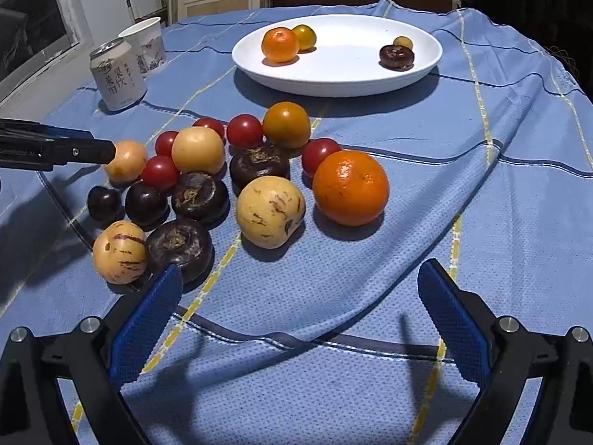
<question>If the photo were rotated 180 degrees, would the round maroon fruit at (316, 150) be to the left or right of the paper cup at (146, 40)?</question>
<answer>Left.</answer>
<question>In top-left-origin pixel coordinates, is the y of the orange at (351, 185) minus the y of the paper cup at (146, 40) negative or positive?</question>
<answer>Positive.</answer>
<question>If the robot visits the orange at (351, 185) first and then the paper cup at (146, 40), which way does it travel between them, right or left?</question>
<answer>Left.</answer>
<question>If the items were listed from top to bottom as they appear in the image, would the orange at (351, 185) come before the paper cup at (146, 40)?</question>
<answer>No.</answer>
